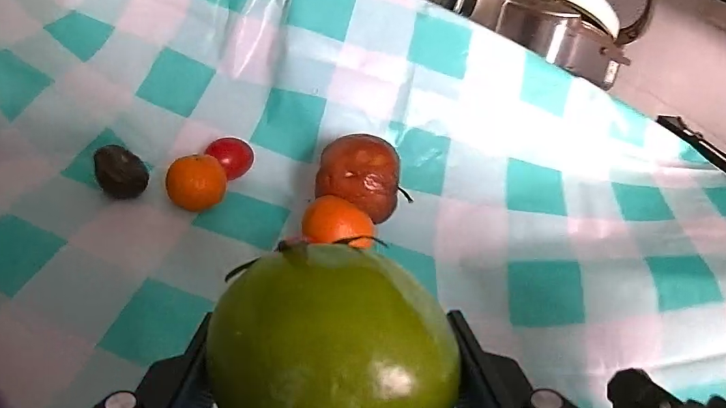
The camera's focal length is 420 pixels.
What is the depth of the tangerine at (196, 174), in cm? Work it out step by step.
Physical span ≈ 3.8 cm
Endpoints: (196, 154), (196, 211)
Span in the image = 211 - 154 = 57 px
Distance from the camera = focal length * physical span / span in the image = 420 * 3.8 / 57 = 28.0 cm
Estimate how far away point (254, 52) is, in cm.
34.8
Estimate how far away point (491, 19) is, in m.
0.96
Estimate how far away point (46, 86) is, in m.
0.25
